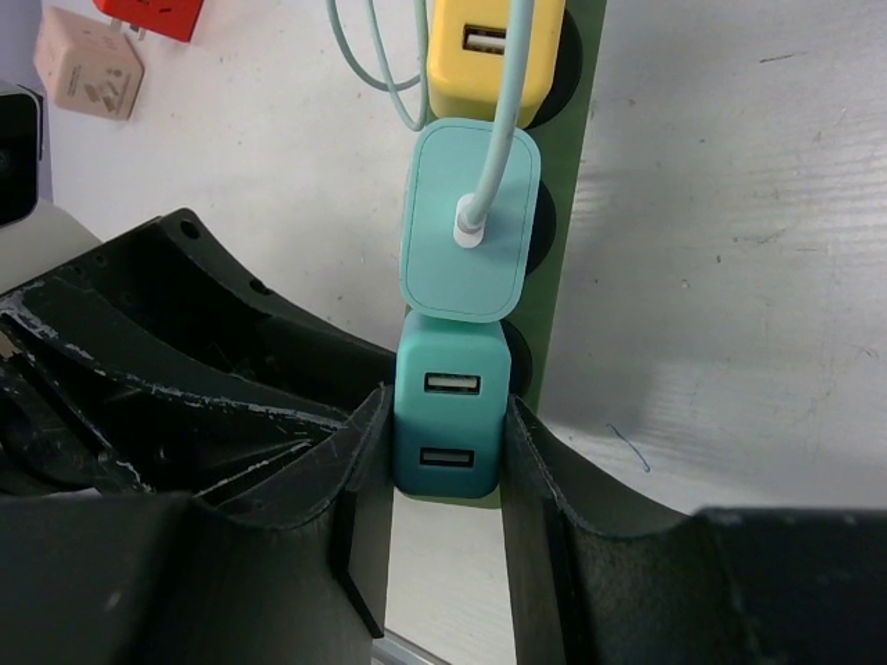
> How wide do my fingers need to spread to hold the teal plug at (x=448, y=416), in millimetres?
25 mm
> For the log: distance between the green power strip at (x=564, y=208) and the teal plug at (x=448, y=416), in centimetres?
6.6 cm
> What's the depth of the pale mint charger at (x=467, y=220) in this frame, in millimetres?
112 mm
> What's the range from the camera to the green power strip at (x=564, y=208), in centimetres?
14.9 cm
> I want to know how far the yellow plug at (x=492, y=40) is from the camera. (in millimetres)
112 mm
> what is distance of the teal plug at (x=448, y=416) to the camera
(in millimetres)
125 mm
